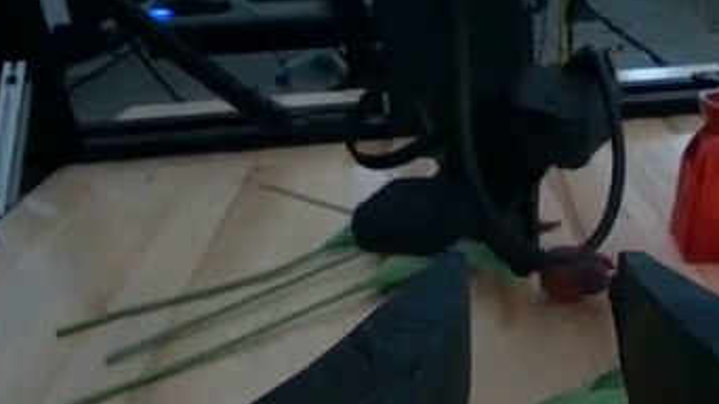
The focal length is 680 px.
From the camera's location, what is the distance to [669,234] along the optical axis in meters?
0.471

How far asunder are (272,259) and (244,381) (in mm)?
131

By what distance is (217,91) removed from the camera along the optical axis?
70.1 centimetres

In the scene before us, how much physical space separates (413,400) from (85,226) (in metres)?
0.581

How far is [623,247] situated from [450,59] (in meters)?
0.252

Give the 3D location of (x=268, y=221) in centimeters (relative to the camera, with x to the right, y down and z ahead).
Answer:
(-7.0, 1.5, 56.8)

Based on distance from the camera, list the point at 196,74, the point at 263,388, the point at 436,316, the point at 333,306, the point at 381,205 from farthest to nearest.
the point at 196,74 > the point at 333,306 > the point at 263,388 > the point at 381,205 > the point at 436,316

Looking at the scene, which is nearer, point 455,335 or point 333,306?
point 455,335

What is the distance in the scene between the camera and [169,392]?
39.9 centimetres

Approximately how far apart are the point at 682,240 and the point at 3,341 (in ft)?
1.446

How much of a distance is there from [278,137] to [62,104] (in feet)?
0.664

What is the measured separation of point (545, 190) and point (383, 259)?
0.161 m

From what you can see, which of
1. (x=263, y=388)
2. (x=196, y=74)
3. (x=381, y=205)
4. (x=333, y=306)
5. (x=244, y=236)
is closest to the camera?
(x=381, y=205)

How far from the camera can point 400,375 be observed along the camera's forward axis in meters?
0.068

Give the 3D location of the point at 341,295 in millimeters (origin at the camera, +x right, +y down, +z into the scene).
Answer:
(-9, 60, 458)

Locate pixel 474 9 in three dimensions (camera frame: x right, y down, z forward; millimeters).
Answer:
(48, -80, 279)

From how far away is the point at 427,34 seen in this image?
28.1cm

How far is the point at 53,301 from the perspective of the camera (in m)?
0.501

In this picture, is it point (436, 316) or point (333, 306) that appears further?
point (333, 306)

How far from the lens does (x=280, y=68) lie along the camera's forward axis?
106.4cm

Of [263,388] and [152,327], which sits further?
[152,327]

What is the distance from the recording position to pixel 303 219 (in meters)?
0.564

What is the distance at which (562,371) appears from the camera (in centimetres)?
36.4
